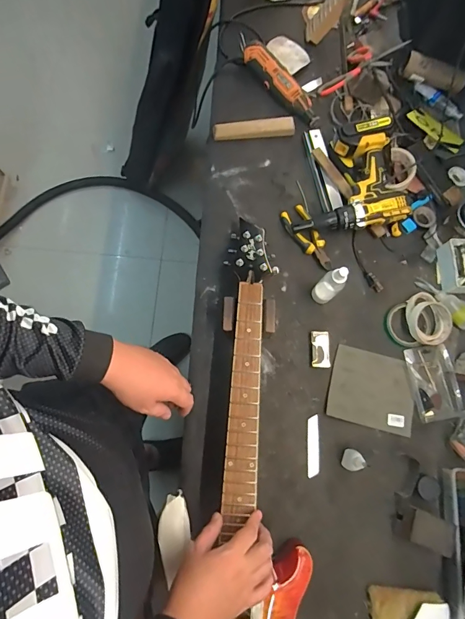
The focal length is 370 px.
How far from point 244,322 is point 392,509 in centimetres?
42.2

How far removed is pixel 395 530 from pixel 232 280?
53.4cm

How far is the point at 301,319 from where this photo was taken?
734 mm

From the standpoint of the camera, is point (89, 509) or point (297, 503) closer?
point (89, 509)

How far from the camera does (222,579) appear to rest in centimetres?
48.4

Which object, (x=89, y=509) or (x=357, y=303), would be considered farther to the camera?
(x=357, y=303)

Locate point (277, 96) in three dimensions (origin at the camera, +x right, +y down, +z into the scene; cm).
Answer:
(10.5, -49.9, 85.5)

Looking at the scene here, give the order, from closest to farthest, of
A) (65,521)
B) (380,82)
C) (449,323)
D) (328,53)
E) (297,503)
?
1. (65,521)
2. (297,503)
3. (449,323)
4. (380,82)
5. (328,53)

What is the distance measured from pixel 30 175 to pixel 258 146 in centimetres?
148.2

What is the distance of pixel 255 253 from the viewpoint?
71.0cm

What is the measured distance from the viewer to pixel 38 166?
1.843 metres

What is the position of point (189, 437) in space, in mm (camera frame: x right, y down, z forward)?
(-79, 233, 667)

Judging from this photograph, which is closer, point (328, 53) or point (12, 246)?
point (328, 53)

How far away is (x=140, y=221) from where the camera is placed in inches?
62.98

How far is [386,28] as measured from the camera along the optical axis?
36.60 inches

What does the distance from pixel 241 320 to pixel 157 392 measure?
209 millimetres

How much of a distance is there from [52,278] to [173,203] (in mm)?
607

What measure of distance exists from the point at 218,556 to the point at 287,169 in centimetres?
73.7

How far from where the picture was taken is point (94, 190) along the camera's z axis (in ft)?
5.302

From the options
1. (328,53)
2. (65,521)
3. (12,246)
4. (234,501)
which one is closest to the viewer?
(65,521)

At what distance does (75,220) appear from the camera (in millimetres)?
1589

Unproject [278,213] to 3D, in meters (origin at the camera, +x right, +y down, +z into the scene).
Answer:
(0.099, -0.208, 0.793)

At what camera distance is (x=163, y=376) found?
0.523 m
